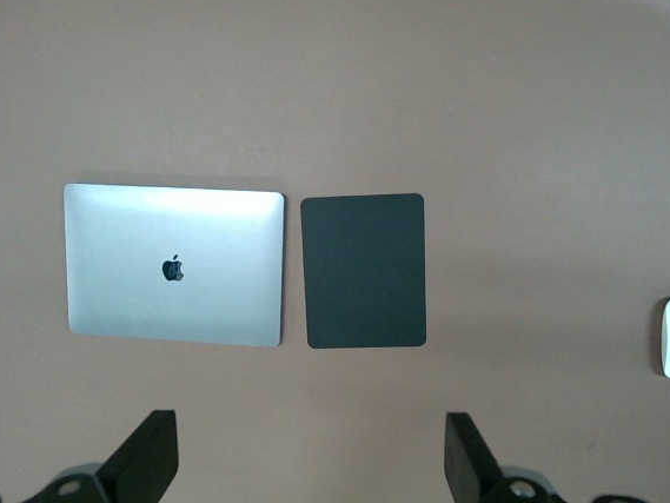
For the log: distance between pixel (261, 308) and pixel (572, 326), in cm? 42.4
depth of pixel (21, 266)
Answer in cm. 64.7
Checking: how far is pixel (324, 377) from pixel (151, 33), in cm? 51.6
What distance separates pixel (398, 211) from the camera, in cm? 60.7
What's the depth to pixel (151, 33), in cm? 60.3
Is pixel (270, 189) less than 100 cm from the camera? yes
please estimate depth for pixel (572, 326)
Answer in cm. 61.1
